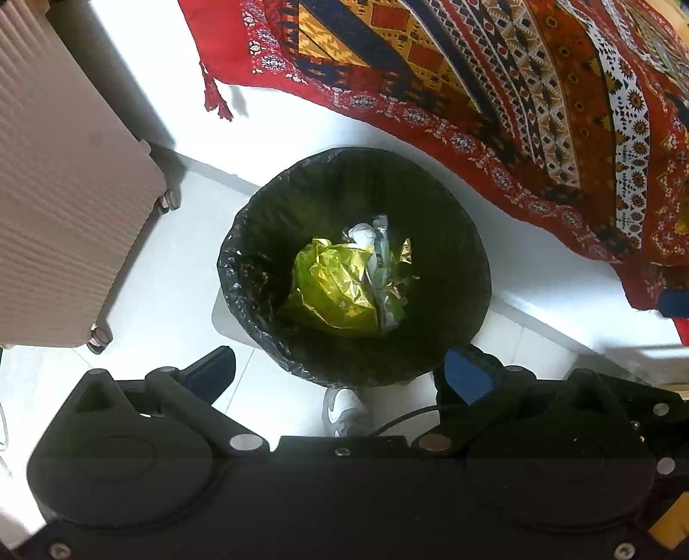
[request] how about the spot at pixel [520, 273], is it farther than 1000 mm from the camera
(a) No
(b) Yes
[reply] a
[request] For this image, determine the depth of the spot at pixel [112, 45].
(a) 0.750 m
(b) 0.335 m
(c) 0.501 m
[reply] b
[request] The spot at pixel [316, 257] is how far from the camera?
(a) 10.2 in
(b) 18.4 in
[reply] b
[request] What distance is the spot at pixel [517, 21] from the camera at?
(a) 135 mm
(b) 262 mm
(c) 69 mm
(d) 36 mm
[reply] a
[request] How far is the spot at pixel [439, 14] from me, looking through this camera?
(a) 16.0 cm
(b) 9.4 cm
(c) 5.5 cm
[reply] a
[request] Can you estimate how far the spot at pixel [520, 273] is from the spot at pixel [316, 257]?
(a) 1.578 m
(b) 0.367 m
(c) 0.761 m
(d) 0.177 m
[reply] b
